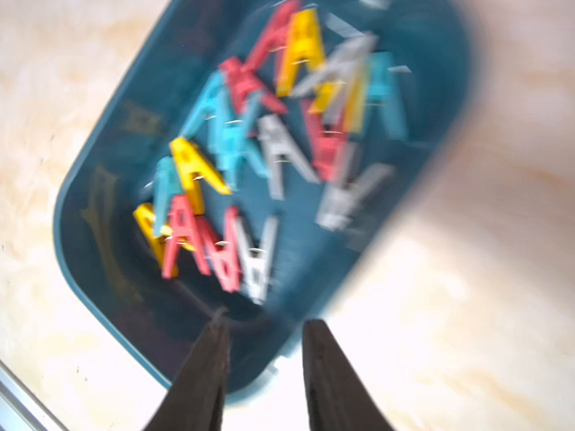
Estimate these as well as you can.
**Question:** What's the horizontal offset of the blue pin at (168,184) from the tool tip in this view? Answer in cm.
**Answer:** left: 7.5 cm

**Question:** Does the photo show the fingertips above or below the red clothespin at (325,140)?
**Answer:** below

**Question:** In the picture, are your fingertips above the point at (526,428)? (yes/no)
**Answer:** yes

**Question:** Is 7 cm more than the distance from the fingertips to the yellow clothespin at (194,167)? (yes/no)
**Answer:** no

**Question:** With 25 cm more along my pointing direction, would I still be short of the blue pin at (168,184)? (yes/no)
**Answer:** no

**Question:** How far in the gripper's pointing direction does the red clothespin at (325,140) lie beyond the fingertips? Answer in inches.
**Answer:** 5.4 in

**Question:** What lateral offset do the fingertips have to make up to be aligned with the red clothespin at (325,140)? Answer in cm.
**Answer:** right: 4.1 cm

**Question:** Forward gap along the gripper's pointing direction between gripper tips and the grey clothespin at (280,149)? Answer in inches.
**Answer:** 5.5 in

